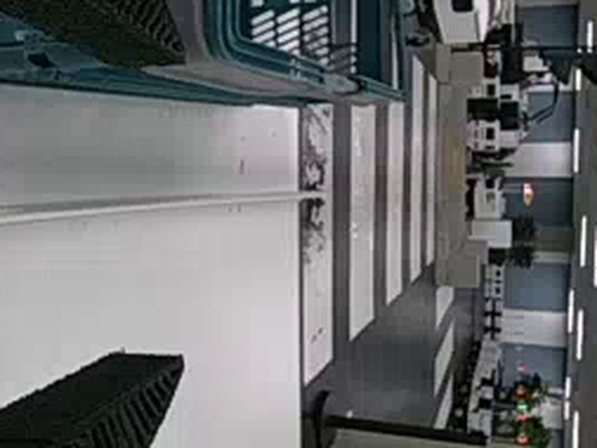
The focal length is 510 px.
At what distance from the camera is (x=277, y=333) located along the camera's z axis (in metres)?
0.61

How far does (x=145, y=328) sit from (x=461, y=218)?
23.699ft

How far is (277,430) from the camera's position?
62.0 centimetres

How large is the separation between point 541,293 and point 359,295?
11.82 m

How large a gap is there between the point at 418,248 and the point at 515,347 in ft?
33.04

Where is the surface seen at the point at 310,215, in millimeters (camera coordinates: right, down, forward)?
(69, -43, 2624)

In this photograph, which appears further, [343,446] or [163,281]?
[343,446]

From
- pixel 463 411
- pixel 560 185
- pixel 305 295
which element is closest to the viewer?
pixel 305 295

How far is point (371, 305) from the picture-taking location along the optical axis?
3.74 m

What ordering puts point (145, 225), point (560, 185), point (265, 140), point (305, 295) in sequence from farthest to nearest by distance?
point (560, 185) → point (305, 295) → point (265, 140) → point (145, 225)

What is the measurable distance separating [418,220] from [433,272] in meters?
1.27

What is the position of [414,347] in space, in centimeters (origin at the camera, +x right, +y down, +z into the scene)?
(121.6, 129.7, 527.0)

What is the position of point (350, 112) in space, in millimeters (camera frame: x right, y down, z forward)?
(327, -694, 3135)

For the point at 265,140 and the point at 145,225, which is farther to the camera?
the point at 265,140

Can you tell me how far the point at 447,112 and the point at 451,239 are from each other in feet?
5.70

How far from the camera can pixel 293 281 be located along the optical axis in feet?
2.14

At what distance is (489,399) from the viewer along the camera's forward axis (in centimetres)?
901.8

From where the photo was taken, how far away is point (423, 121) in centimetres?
541.9

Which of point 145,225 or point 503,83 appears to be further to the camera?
point 503,83

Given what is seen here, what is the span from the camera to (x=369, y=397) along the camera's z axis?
3741mm

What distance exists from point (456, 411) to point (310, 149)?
7.68m

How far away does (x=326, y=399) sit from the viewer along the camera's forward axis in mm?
2886

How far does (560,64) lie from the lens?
224.68 inches
